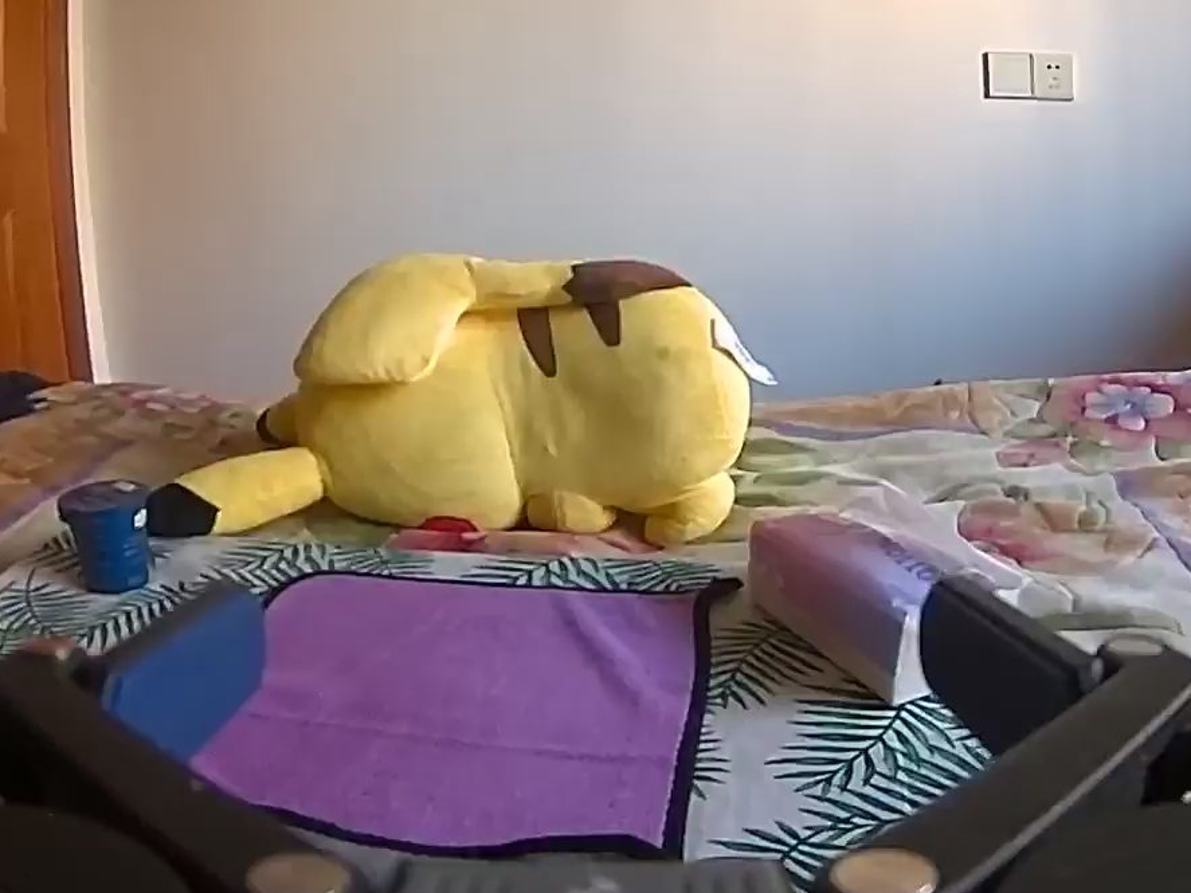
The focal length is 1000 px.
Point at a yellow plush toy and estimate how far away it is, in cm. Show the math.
Position in the image: (565, 398)
Edges: (458, 517), (463, 258)
Size in the image = sqrt((463 - 458)^2 + (517 - 258)^2) = 259 px
Real size ≈ 21.0 cm
Depth = focal length * real size / size in the image = 1000 * 21.0 / 259 = 81.1 cm
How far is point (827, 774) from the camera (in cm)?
42.0
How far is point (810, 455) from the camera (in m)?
0.920
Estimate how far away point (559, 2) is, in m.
1.701
